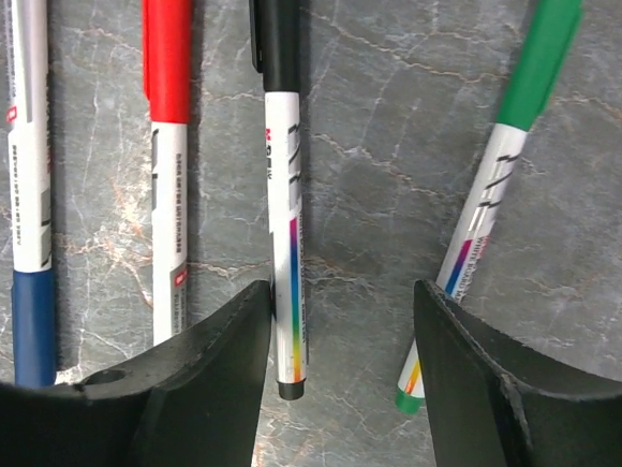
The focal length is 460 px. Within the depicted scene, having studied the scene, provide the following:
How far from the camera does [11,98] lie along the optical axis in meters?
0.140

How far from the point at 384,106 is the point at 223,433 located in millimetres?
102

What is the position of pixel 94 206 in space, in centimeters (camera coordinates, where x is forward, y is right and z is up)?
(15.6, -7.0, 0.9)

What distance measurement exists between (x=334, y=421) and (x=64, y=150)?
12.9cm

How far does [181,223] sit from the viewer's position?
14.8 cm

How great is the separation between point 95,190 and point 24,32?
0.157 feet

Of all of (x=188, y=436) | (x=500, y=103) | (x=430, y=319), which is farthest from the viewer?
(x=500, y=103)

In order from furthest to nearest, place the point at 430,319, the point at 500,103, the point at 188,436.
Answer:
the point at 500,103, the point at 430,319, the point at 188,436

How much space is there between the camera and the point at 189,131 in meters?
0.148

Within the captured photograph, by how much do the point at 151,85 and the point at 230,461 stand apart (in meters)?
0.103

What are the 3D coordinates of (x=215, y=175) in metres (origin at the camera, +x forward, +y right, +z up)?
(0.151, -0.030, 0.018)

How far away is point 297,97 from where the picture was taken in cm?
13.7

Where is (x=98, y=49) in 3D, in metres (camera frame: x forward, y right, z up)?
(0.145, -0.064, 0.055)

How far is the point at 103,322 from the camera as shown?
0.540 feet

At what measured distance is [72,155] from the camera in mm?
152

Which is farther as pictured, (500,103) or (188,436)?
(500,103)

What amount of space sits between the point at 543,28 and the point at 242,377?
0.125 metres

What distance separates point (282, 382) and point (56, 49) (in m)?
0.124

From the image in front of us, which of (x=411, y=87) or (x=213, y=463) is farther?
(x=411, y=87)

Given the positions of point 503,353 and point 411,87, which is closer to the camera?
point 503,353

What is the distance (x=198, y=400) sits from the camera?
0.258ft

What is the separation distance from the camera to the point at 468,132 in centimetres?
14.3

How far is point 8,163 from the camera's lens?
0.154 m
